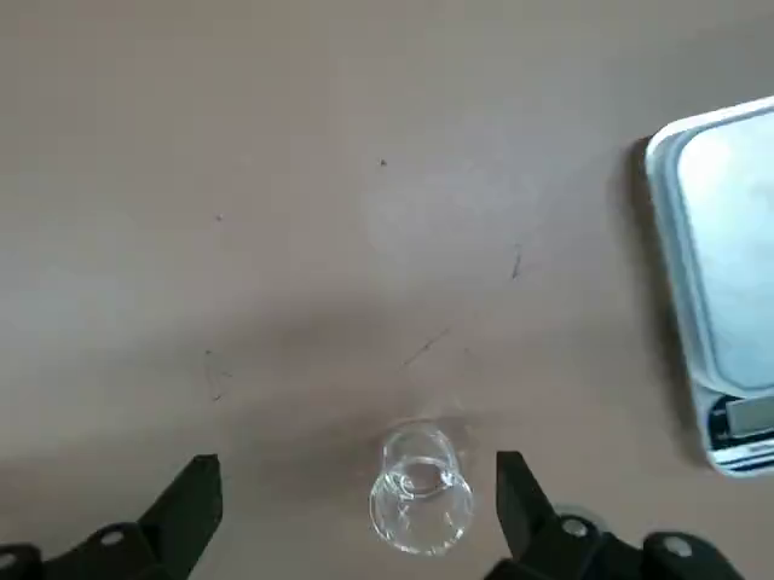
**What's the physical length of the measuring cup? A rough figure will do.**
Best guess, 3 inches.

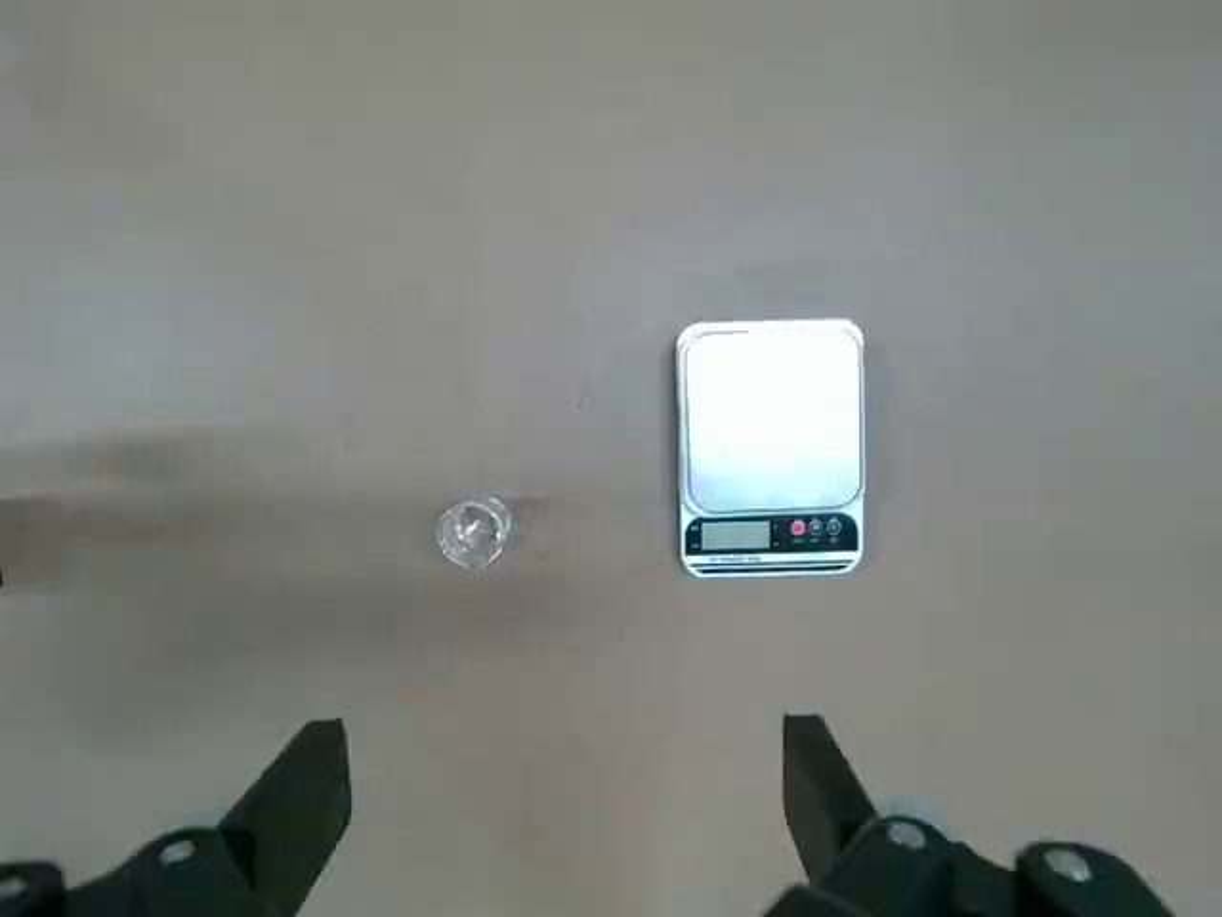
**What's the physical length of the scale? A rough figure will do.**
Best guess, 8 inches.

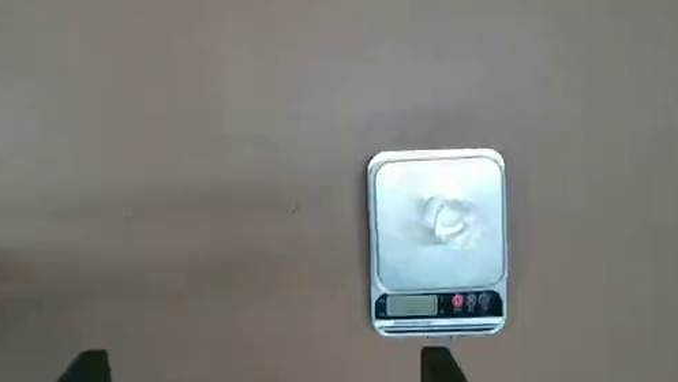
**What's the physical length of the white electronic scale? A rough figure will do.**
Best guess, 8 inches.

